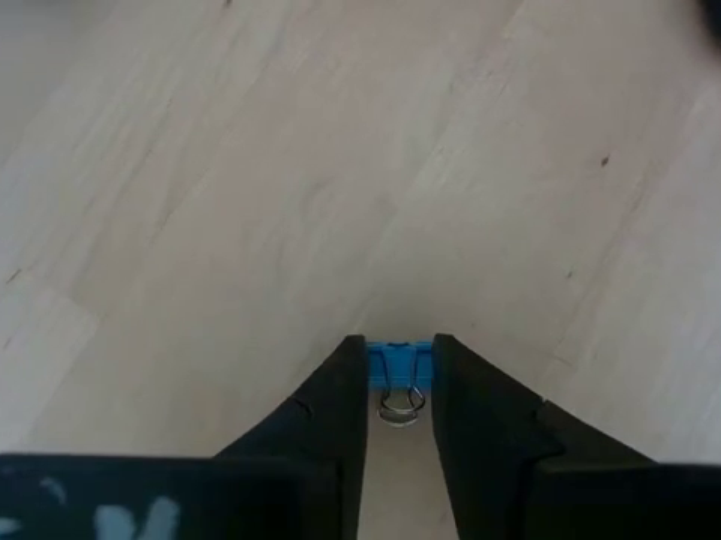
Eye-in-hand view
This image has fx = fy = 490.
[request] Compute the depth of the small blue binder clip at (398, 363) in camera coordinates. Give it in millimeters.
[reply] 96 mm.
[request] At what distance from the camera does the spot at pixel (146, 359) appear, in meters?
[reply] 0.103 m.
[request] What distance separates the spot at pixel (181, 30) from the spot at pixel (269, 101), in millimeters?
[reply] 30 mm.
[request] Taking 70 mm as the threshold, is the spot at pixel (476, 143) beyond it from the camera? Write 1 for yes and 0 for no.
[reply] 1
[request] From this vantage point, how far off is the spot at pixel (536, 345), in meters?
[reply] 0.103 m.
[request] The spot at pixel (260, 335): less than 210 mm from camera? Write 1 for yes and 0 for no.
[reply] 1
